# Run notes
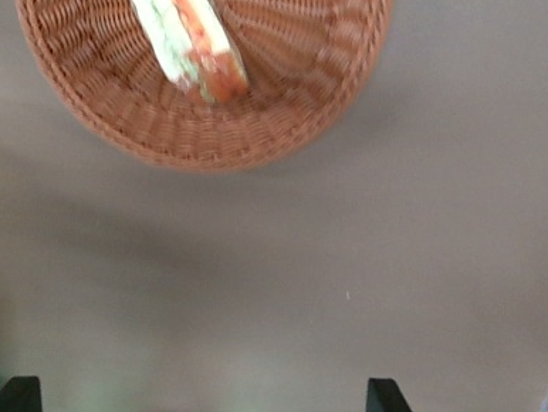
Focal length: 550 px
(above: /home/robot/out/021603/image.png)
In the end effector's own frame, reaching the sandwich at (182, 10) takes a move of 3.4 cm left, 15.2 cm up and 25.2 cm forward.
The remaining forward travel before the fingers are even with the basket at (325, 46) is 33.0 cm.
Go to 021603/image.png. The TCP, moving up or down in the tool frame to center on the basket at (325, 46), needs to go 13.8 cm up.
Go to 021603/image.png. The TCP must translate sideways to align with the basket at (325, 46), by 7.9 cm right.
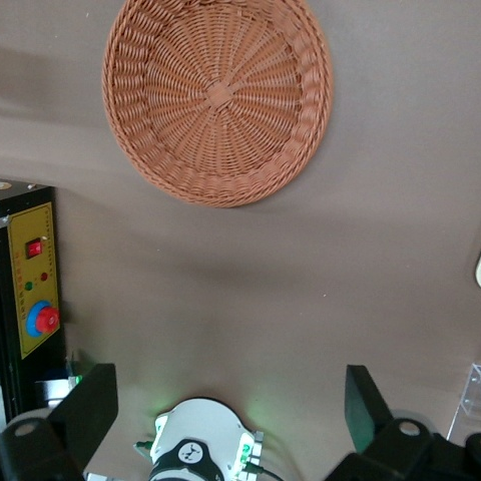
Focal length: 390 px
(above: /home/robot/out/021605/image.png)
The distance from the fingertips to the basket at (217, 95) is 44.5 cm.
